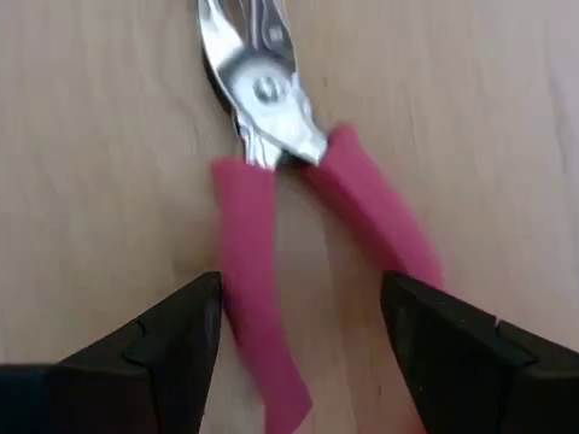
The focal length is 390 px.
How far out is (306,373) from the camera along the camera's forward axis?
0.115m

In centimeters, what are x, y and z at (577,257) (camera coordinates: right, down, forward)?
(10.3, 1.5, 14.6)

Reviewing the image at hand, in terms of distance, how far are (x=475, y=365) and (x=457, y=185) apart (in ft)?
0.256

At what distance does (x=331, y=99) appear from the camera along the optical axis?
12.2cm

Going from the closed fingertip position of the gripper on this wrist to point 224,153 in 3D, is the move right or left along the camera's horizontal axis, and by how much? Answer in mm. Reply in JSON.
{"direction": "left", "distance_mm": 22}

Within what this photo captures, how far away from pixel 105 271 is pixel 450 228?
0.108 m

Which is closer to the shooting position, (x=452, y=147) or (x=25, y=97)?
(x=25, y=97)

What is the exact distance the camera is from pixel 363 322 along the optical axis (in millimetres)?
121

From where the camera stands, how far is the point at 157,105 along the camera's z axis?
0.108 meters

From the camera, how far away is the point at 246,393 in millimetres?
109

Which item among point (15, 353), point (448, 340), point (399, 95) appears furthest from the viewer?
point (399, 95)

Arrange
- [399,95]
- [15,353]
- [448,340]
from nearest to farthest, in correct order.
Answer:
[448,340], [15,353], [399,95]

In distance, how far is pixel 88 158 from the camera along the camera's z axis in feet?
0.337

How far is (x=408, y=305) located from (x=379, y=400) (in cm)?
5.0

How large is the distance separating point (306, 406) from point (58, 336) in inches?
2.84

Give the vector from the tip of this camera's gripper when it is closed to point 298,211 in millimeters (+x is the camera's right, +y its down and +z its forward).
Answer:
(0, -21, 4)

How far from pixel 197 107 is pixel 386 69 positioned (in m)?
0.062

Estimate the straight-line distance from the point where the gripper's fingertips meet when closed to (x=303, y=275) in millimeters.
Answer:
4

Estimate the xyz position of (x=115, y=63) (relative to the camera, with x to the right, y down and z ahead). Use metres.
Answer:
(-0.049, -0.043, 0.105)

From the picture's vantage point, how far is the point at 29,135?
0.099 meters

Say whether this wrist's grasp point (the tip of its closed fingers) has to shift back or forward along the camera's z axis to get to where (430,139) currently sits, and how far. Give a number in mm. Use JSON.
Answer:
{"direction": "forward", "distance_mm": 22}

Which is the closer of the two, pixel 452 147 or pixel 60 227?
pixel 60 227

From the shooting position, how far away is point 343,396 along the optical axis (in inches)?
4.74

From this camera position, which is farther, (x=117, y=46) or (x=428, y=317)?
(x=117, y=46)

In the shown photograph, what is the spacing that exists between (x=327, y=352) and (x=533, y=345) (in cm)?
6.1

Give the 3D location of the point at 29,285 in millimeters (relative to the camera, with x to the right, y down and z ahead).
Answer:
(-69, 18, 98)

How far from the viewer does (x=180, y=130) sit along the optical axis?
0.110m
